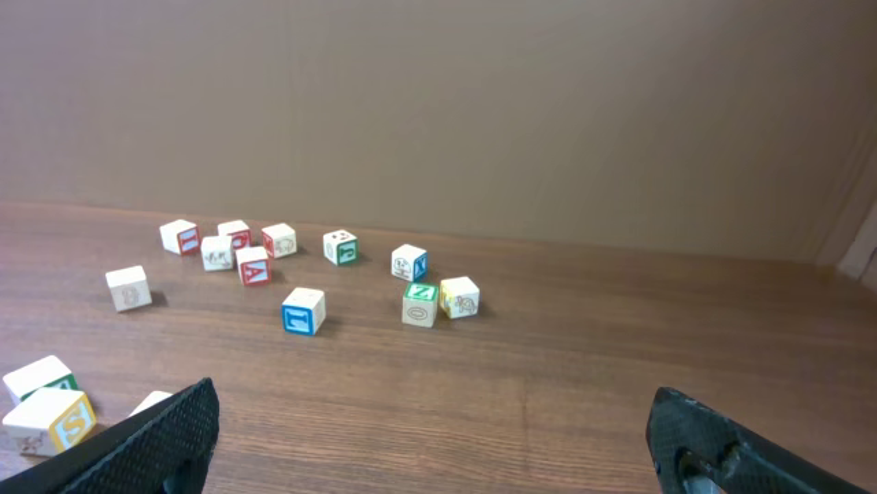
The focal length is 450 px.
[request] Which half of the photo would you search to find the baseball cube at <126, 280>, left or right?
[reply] left
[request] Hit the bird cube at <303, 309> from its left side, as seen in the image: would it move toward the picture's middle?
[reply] yes
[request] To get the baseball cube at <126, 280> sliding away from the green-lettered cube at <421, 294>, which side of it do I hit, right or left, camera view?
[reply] right
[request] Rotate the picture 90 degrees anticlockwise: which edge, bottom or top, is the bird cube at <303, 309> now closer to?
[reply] bottom
